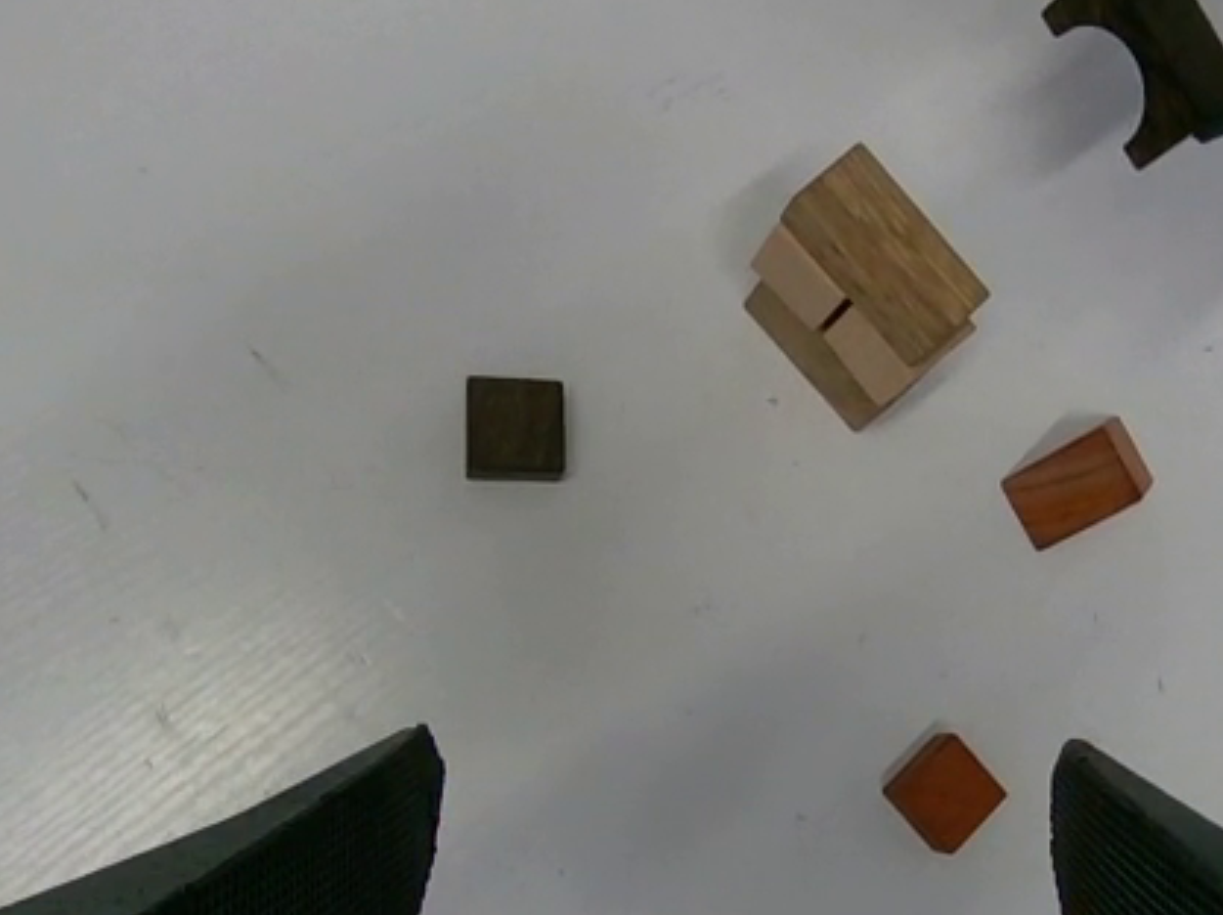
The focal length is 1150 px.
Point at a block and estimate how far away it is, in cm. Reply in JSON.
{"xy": [942, 790], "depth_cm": 38.8}
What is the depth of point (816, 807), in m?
0.39
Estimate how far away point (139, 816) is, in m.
0.33
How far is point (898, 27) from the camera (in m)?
0.43
